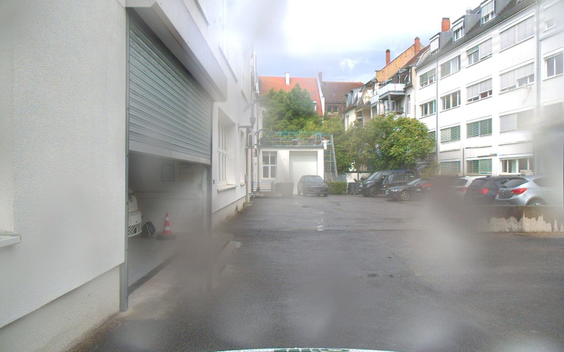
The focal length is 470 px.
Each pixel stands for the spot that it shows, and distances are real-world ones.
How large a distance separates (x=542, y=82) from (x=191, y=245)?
2931cm

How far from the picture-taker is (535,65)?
106 ft

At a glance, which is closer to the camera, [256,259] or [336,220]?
[256,259]

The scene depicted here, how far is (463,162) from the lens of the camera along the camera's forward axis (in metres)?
42.0

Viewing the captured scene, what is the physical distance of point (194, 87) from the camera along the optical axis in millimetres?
9180

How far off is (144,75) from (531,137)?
109 ft

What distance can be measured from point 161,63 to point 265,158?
131 feet

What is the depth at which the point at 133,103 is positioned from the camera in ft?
17.7

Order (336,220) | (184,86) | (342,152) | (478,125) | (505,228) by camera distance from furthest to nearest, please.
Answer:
(342,152) → (478,125) → (336,220) → (505,228) → (184,86)

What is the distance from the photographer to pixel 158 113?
644 centimetres

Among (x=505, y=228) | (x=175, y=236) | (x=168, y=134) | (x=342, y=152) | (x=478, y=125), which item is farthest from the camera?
(x=342, y=152)

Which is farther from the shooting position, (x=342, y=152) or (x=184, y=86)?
(x=342, y=152)

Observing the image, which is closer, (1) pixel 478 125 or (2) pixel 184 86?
(2) pixel 184 86

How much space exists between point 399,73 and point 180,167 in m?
50.2

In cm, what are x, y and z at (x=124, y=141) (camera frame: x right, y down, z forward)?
(-174, -32, 510)

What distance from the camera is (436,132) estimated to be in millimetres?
47815

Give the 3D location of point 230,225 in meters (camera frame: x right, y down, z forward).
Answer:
(-1.57, 1.40, 13.36)

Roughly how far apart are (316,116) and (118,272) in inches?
2650

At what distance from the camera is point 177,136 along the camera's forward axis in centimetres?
772

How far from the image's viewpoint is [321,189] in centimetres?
3406

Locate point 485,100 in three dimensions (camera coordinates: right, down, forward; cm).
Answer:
(1614, -565, 3851)

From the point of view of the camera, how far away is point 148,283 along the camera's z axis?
658cm

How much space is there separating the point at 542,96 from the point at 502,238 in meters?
24.7
